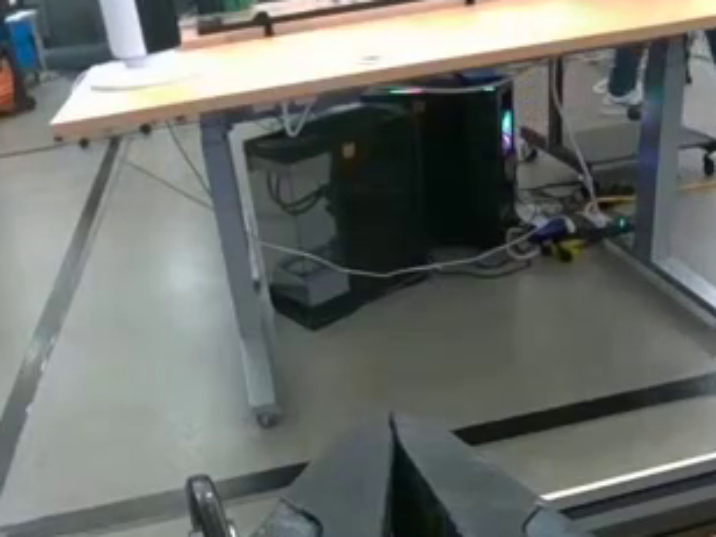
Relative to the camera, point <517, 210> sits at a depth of 268 cm.
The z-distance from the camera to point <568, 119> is 325 cm.
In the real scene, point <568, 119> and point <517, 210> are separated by 78 cm, point to point.
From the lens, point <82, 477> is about 169 cm away.
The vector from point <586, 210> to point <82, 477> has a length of 180 cm.
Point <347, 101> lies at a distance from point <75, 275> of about 122 cm.
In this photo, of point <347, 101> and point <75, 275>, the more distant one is point <75, 275>.
